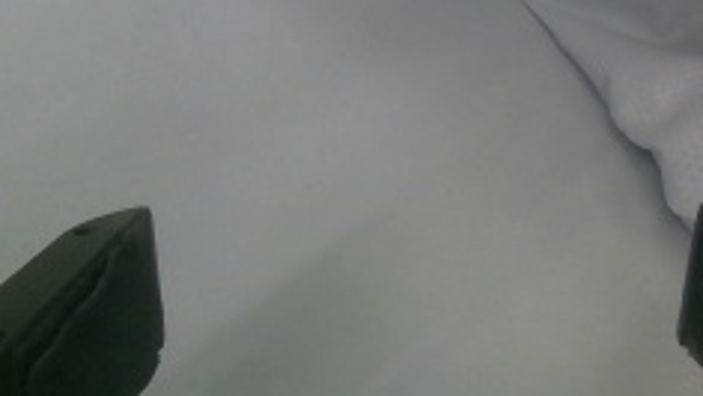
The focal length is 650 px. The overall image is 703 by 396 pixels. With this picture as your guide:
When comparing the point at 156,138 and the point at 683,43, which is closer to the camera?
the point at 156,138

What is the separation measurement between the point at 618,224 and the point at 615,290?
0.018m

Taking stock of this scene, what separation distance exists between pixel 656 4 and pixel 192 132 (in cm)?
13.3

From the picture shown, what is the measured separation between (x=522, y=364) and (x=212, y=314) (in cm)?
7.1

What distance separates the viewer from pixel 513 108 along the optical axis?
17.4 centimetres

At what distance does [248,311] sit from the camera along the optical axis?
144mm

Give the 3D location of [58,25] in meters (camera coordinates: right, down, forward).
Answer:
(-0.076, -0.045, 0.167)

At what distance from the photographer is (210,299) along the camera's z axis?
0.473 feet

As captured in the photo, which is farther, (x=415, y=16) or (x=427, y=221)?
(x=415, y=16)

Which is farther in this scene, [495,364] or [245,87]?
[245,87]

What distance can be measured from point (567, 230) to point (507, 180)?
19mm

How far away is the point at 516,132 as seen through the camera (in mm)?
171

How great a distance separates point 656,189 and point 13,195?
160 millimetres

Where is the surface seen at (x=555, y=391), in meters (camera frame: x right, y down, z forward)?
(0.046, 0.044, 0.145)

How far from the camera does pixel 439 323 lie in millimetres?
148

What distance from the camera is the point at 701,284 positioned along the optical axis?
0.089 metres

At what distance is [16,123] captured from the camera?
155 mm

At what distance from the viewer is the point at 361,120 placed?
167 millimetres

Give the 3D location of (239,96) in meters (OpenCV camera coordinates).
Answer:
(-0.028, -0.026, 0.165)

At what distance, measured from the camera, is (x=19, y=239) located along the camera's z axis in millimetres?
144

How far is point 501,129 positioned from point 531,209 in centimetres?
2.3
